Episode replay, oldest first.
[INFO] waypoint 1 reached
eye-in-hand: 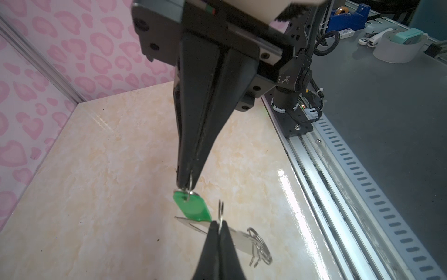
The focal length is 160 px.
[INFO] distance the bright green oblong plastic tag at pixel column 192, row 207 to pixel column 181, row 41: 0.092 m.
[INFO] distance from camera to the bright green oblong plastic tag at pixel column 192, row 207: 0.104 m.
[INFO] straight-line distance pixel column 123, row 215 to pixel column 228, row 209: 0.233 m.
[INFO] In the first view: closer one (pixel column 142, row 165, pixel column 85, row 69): Pixel column 142, row 165.
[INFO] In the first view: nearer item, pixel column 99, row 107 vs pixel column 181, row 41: Pixel column 181, row 41.
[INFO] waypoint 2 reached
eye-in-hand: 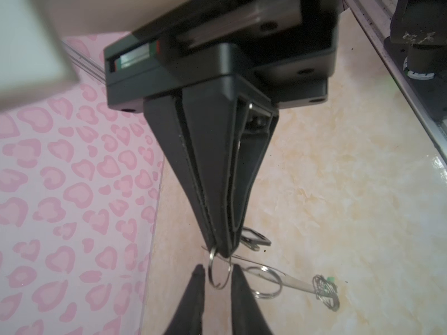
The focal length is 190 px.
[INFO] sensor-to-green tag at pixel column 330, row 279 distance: 0.322 m.
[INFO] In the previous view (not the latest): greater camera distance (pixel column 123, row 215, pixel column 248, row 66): Pixel column 123, row 215.
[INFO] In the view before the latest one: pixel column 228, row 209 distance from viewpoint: 0.319 m.
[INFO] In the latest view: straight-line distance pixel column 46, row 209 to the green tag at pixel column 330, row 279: 0.651 m.
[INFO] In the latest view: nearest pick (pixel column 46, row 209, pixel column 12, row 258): Pixel column 12, row 258.
